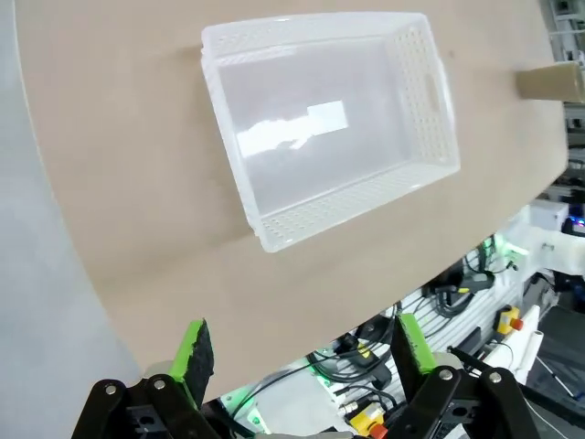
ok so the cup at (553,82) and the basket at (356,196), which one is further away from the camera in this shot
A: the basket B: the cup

B

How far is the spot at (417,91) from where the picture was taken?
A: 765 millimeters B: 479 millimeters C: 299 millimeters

B

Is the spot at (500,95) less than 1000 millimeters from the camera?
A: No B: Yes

B

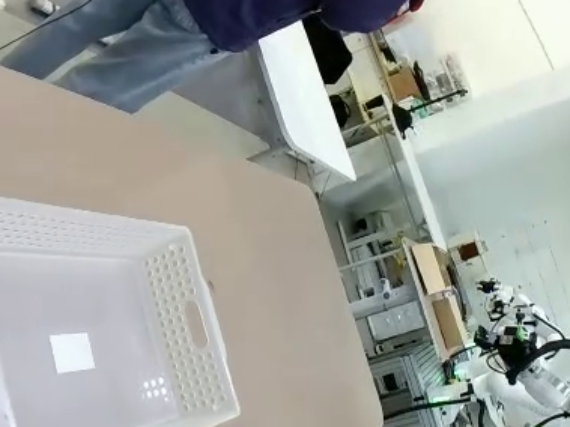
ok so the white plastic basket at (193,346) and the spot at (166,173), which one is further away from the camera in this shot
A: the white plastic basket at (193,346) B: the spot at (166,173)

B

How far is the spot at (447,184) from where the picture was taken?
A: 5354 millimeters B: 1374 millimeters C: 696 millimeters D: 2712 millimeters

A

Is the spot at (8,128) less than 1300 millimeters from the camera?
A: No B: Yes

B

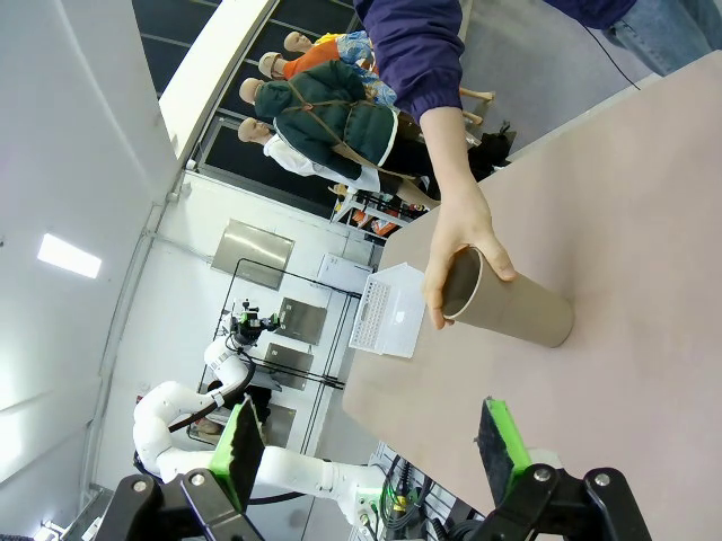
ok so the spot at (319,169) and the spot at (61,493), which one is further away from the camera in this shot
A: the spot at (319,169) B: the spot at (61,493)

B

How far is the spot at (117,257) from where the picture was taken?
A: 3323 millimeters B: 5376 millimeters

A

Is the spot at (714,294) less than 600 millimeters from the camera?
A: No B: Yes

B

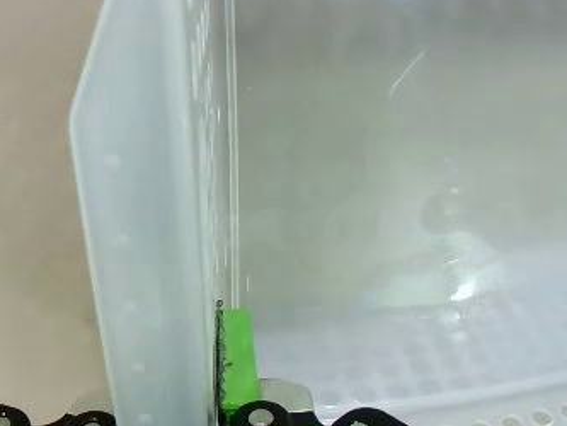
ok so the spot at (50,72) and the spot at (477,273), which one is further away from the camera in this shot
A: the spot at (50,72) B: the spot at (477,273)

B

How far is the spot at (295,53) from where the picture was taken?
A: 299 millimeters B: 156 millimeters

B

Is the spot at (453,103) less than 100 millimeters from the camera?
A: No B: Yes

A

